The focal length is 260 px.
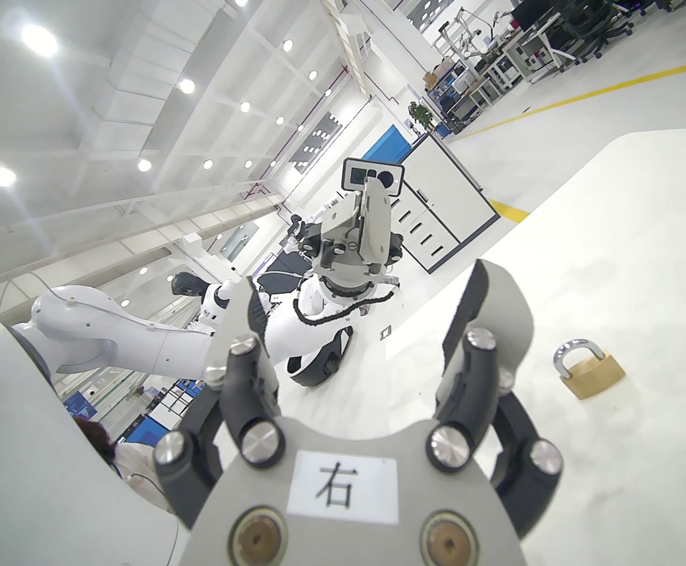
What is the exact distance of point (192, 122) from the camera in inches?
146.14

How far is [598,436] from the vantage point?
190mm

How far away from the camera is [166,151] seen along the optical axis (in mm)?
3703

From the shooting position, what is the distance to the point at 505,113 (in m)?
4.224

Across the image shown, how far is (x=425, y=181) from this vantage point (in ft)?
6.417

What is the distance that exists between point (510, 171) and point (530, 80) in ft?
11.124

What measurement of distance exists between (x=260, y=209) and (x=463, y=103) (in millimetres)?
4712

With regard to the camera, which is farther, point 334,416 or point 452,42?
point 452,42

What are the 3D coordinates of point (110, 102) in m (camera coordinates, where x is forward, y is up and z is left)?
(2.578, 1.879, 2.744)

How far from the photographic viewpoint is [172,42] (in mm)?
2661

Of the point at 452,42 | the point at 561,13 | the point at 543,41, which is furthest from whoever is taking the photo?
the point at 452,42

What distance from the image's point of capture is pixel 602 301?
10.37 inches

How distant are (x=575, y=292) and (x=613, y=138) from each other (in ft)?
7.226

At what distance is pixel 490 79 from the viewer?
4.771 meters

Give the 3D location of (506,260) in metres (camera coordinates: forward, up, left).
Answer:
(0.444, 0.015, -0.268)

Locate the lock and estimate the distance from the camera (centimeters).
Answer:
[594,374], 20.5 centimeters

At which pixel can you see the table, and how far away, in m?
[616,224], 0.310 m

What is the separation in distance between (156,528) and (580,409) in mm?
502

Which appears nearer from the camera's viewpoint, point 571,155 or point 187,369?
point 187,369
